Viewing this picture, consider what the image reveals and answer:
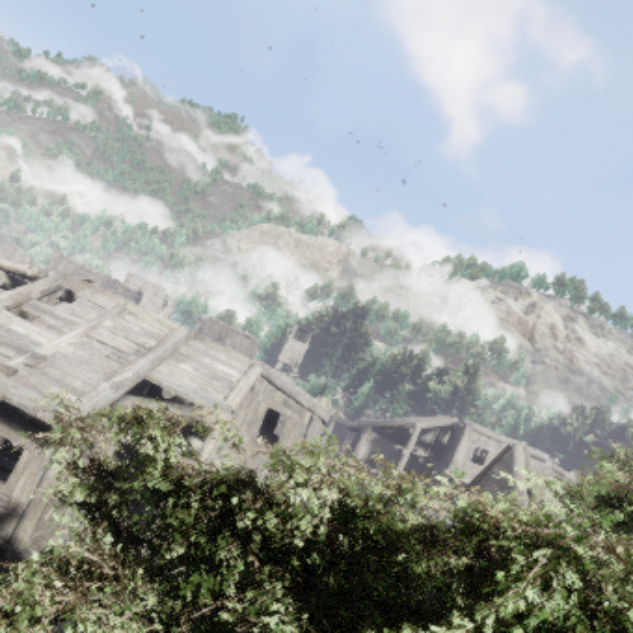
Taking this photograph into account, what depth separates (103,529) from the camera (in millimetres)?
7198

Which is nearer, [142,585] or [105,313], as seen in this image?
[142,585]

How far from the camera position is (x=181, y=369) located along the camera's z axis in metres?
15.9

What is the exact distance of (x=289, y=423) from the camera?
17249mm

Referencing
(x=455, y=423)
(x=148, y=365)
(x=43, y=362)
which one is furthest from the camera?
(x=455, y=423)

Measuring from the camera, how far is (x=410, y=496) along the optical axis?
7.54m

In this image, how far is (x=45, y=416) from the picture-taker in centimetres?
1208

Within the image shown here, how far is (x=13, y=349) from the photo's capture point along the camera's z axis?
1374 centimetres

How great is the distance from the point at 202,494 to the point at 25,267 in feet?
49.3

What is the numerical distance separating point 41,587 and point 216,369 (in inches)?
433

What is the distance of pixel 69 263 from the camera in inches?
1973

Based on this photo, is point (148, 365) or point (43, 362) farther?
point (148, 365)

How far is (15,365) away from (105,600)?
9055 mm

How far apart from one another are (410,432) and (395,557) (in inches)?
1204

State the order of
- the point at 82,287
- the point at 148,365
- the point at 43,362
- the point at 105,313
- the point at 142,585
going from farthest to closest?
the point at 82,287
the point at 105,313
the point at 148,365
the point at 43,362
the point at 142,585

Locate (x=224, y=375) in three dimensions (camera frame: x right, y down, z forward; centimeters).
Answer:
(-266, 166, 1642)

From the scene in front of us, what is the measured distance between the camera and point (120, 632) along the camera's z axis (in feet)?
17.8

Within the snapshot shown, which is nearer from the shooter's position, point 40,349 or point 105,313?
point 40,349

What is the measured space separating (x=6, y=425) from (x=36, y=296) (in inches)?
215

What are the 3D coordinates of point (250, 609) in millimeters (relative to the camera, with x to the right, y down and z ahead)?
(-696, 2971, 5903)

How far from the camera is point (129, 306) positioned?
697 inches

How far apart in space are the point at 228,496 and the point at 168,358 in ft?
34.3

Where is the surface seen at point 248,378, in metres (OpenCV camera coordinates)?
(-1.98, 1.77, 16.48)
